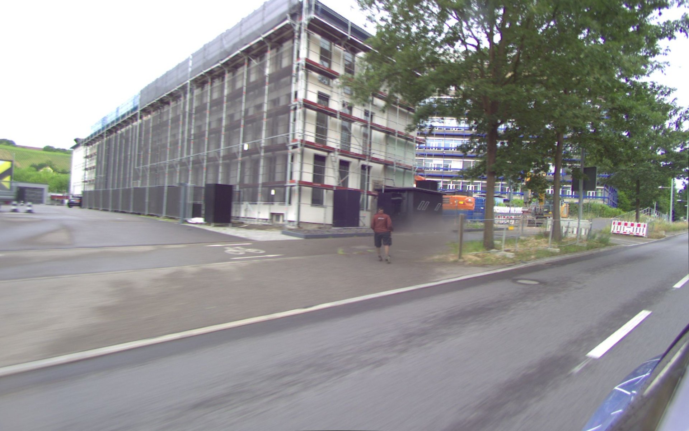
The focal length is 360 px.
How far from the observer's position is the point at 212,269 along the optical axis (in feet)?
24.3

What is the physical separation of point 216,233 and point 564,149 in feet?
52.7

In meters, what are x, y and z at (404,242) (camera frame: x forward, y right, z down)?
(11.03, 2.01, 0.94)

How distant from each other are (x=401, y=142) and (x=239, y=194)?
11.4 metres

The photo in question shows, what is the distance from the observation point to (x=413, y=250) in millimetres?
11352

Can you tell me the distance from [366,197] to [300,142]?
18.1 ft

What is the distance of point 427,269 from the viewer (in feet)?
28.9

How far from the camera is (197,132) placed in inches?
1058

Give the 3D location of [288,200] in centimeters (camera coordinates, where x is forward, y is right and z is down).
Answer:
(1816, -263, -54)

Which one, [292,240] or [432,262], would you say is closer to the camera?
[432,262]

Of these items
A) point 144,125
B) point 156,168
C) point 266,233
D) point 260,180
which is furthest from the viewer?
point 144,125

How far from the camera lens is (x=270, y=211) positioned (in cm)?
2072

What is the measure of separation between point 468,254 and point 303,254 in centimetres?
519

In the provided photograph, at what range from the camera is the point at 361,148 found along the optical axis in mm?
20109

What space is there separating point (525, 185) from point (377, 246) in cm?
1350

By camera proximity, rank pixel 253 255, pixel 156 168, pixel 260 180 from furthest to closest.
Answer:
pixel 156 168 → pixel 260 180 → pixel 253 255

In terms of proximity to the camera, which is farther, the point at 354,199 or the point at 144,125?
the point at 144,125

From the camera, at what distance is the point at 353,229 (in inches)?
651

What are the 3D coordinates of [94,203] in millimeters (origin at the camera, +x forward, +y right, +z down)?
(36158, -24891, -739)

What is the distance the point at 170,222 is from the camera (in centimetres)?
1815

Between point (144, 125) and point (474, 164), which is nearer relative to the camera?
point (474, 164)

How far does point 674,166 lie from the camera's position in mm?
28689

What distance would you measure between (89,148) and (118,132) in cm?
2326
